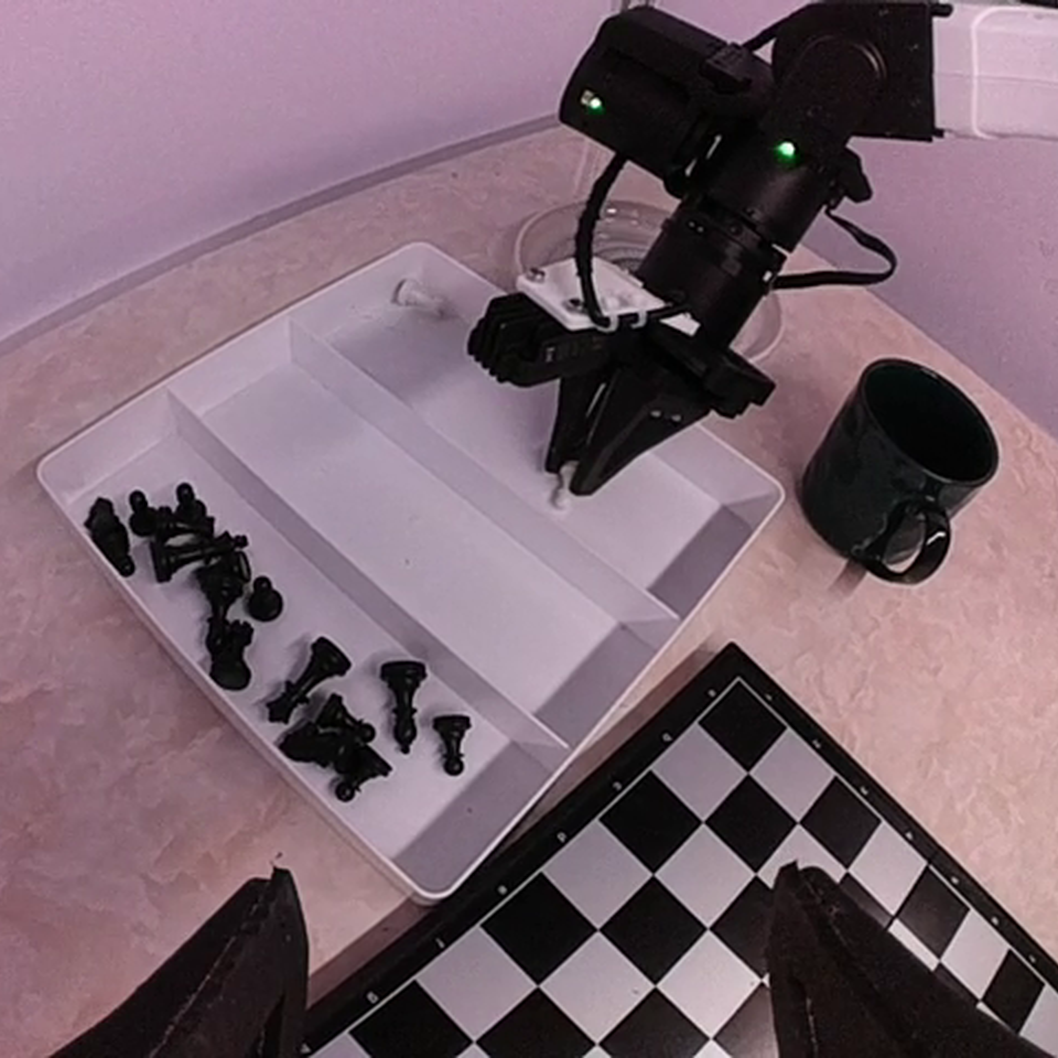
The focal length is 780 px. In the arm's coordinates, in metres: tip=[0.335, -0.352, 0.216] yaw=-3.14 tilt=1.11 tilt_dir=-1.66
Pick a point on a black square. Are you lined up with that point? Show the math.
Black square: pixel (534, 926)
Spot straight below the gripper: (440, 989)
Gap right in the image ~ 0.035 m
Gap up in the image ~ 0.024 m
Image right, in the arm's axes = (cos(yaw), sin(yaw)) = (cos(-3.14), sin(-3.14)) = (-1.000, -0.002)
Image up, in the arm's axes = (-sin(yaw), cos(yaw)) = (0.002, -1.000)
Move = gap right * image right + gap up * image up = 0.035 * (-1.000, -0.002) + 0.024 * (0.002, -1.000) = (-0.035, -0.024) m
Goal = tip + move = (0.335, -0.352) + (-0.035, -0.024) = (0.300, -0.376) m
Distance to move = sqrt((-0.035)**2 + (-0.024)**2) = 0.042 m
Lined up (within 0.02 m)? 0.042 >= 0.02, so no
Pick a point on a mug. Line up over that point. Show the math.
Mug: pixel (858, 474)
Spot straight below the gripper: (440, 989)
Gap right in the image ~ 0.202 m
Gap up in the image ~ 0.231 m
Image right, in the arm's axes = (cos(yaw), sin(yaw)) = (cos(-3.14), sin(-3.14)) = (-1.000, -0.002)
Image up, in the arm's axes = (-sin(yaw), cos(yaw)) = (0.002, -1.000)
Move = gap right * image right + gap up * image up = 0.202 * (-1.000, -0.002) + 0.231 * (0.002, -1.000) = (-0.202, -0.231) m
Goal = tip + move = (0.335, -0.352) + (-0.202, -0.231) = (0.133, -0.583) m
Distance to move = sqrt((-0.202)**2 + (-0.231)**2) = 0.307 m
Already lined up (within 0.02 m)? 0.307 >= 0.02, so no
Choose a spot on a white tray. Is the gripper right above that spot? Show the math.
White tray: pixel (342, 435)
Spot straight below the gripper: (440, 989)
Gap right in the image ~ -0.061 m
Gap up in the image ~ 0.264 m
Image right, in the arm's axes = (cos(yaw), sin(yaw)) = (cos(-3.14), sin(-3.14)) = (-1.000, -0.002)
Image up, in the arm's axes = (-sin(yaw), cos(yaw)) = (0.002, -1.000)
Move = gap right * image right + gap up * image up = -0.061 * (-1.000, -0.002) + 0.264 * (0.002, -1.000) = (0.062, -0.264) m
Goal = tip + move = (0.335, -0.352) + (0.062, -0.264) = (0.397, -0.616) m
Distance to move = sqrt(0.062**2 + (-0.264)**2) = 0.271 m
Lined up (within 0.02 m)? 0.271 >= 0.02, so no
